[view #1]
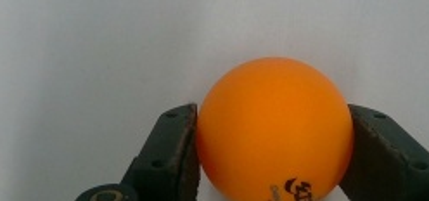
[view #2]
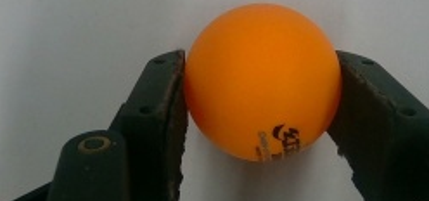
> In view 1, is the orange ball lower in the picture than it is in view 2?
yes
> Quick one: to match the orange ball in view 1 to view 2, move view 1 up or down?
up
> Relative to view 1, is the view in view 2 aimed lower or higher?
lower
